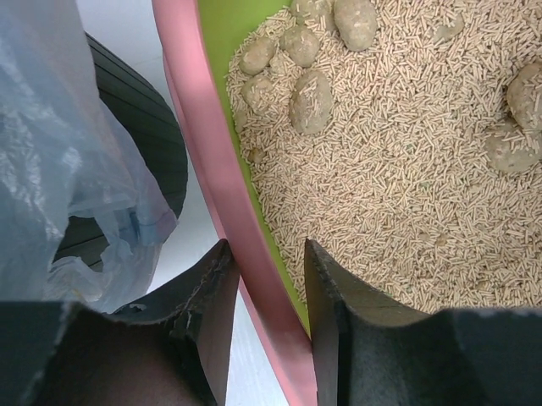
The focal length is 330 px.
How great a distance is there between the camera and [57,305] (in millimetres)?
34

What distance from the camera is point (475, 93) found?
205 millimetres

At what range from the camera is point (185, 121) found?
0.112 meters

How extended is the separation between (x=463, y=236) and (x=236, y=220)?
7.36 inches

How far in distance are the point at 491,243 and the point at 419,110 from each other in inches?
4.23

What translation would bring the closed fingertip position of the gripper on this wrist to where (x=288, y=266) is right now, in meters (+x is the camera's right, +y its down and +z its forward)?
(0.011, 0.022, 0.076)

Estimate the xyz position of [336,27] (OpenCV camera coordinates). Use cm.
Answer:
(4.0, -11.0, 20.2)

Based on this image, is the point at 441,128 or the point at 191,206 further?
the point at 191,206

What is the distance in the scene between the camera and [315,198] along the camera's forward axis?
0.722ft

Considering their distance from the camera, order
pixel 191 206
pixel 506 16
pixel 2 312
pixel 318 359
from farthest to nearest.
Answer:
1. pixel 191 206
2. pixel 506 16
3. pixel 318 359
4. pixel 2 312

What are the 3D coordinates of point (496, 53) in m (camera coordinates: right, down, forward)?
(0.138, -0.093, 0.200)

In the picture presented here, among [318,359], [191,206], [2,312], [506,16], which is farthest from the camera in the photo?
[191,206]

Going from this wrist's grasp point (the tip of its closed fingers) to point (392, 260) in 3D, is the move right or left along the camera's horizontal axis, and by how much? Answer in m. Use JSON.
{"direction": "right", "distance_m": 0.083}

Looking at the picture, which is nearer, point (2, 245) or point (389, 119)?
point (2, 245)

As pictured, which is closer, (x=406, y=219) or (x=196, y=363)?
(x=196, y=363)

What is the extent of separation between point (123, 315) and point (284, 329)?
6.6 centimetres

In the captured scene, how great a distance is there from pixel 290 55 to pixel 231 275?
0.500ft

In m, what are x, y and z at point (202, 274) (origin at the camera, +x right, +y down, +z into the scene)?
(-0.020, 0.020, 0.099)

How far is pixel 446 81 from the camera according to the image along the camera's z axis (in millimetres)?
204

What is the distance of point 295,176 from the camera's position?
0.217 metres

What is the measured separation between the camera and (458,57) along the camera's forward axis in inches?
7.91

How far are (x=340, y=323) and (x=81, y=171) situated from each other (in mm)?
89

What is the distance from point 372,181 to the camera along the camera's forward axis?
223mm

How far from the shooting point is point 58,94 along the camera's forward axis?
9.2 cm

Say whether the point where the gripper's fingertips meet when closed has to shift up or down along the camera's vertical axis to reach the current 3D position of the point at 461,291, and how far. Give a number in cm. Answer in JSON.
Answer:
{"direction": "down", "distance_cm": 4.1}

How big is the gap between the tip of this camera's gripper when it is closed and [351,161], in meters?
0.099
